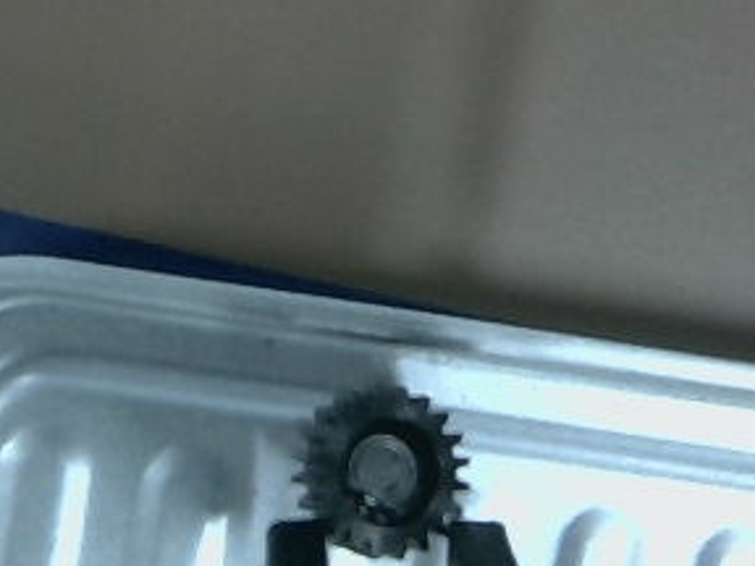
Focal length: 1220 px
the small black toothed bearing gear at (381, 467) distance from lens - 0.163 metres.
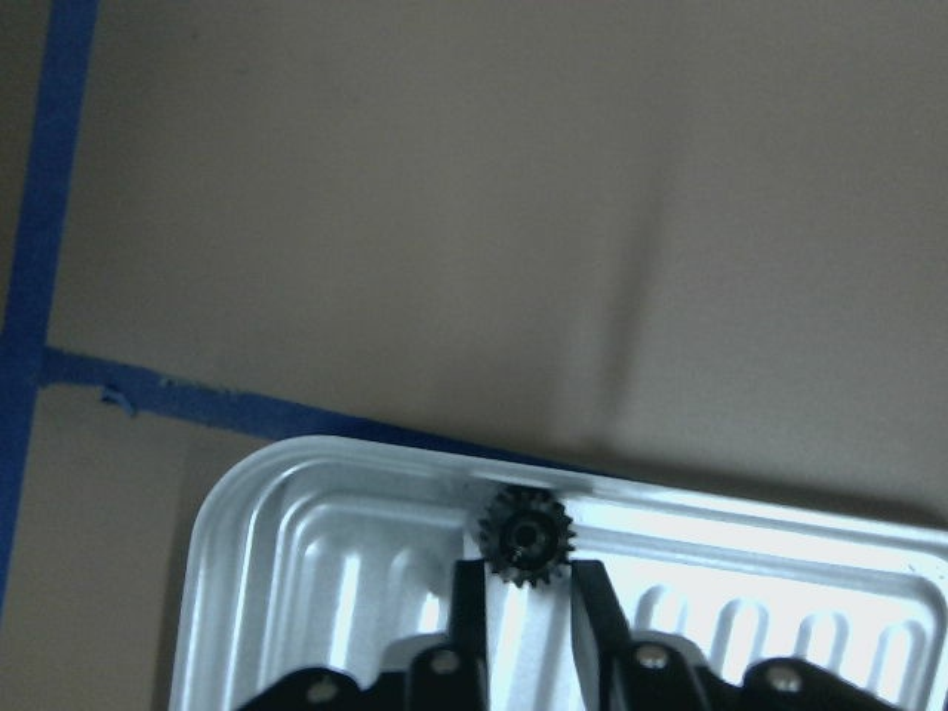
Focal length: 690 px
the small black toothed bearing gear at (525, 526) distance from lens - 0.158 metres.
